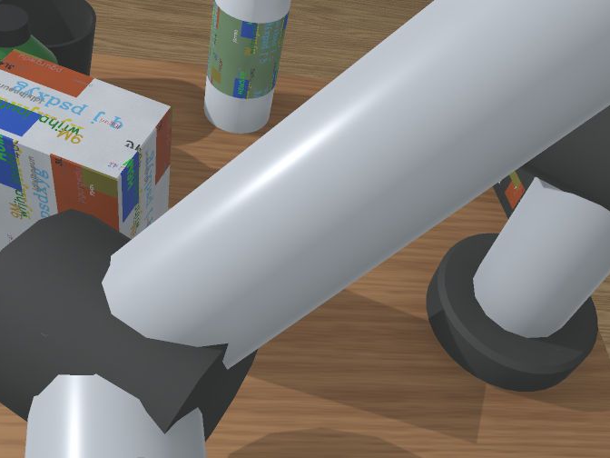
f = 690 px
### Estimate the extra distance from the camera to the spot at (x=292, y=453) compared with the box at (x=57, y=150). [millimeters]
85 mm, approximately.

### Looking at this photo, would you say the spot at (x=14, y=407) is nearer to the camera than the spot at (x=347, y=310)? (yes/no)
yes

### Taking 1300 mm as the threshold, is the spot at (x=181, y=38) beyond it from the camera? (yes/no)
yes

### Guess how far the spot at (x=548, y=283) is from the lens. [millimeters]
I'd estimate 440 mm.

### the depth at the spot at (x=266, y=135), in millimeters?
That's 279 mm.

